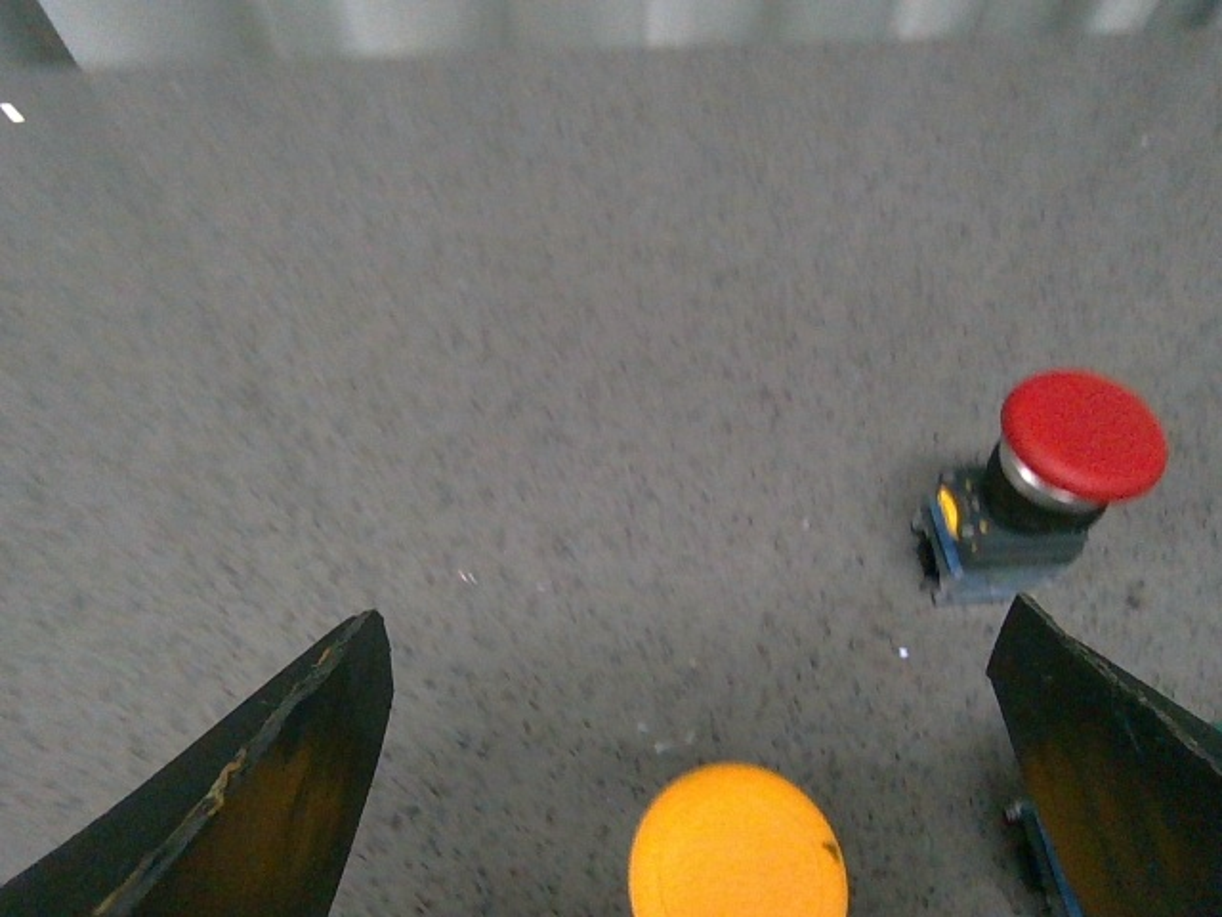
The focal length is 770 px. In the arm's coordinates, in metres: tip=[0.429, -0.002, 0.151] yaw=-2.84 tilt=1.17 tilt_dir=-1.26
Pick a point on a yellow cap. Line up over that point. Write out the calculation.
Yellow cap: pixel (732, 841)
Where the gripper would land: (646, 835)
Error right in the picture ≈ 0.013 m
Error up in the picture ≈ -0.017 m
Picture right, in the arm's axes = (cos(yaw), sin(yaw)) = (cos(-2.84), sin(-2.84)) = (-0.955, -0.297)
Picture up, in the arm's axes = (-sin(yaw), cos(yaw)) = (0.297, -0.955)
Move = error right * picture right + error up * picture up = 0.013 * (-0.955, -0.297) + (-0.017) * (0.297, -0.955) = (-0.017, 0.012) m
Target = tip + move = (0.429, -0.002) + (-0.017, 0.012) = (0.412, 0.010) m
Length of the move = sqrt((-0.017)^2 + 0.012^2) = 0.021 m
Lined up before the move (within 0.02 m)? 0.021 >= 0.02, so no
